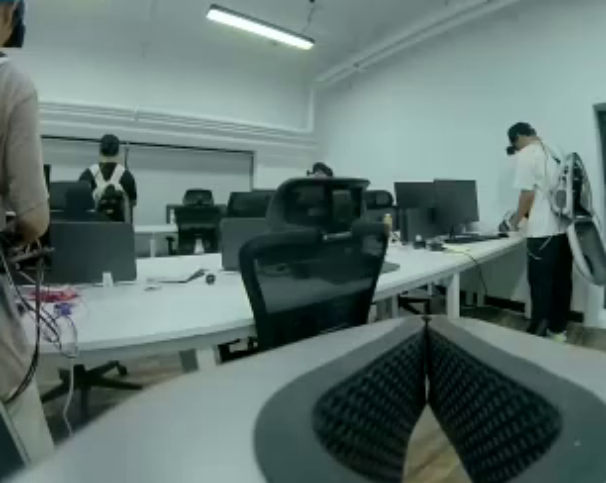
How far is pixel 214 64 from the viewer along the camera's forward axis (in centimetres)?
382.1

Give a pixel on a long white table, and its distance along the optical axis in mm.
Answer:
(177, 309), 1069 mm

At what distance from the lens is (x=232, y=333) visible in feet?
3.18

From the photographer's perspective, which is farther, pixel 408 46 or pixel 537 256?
pixel 408 46

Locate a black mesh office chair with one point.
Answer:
(311, 276)

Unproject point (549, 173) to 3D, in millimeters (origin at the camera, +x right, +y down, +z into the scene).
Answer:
(1549, -386, 1433)

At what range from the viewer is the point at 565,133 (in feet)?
5.33

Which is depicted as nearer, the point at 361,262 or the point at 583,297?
the point at 361,262

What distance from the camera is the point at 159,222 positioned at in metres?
4.39

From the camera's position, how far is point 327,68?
4210 mm

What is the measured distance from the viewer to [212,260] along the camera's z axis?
6.081ft

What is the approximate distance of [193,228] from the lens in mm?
3720

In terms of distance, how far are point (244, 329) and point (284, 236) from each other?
333mm

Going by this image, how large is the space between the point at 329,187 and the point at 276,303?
381 millimetres

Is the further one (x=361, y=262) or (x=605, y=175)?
(x=605, y=175)

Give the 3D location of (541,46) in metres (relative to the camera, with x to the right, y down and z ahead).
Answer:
(1.936, -1.655, 1.613)

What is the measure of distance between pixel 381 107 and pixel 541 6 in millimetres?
2230

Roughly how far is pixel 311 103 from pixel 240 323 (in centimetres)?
422.3

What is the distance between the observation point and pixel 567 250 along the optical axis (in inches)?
59.73
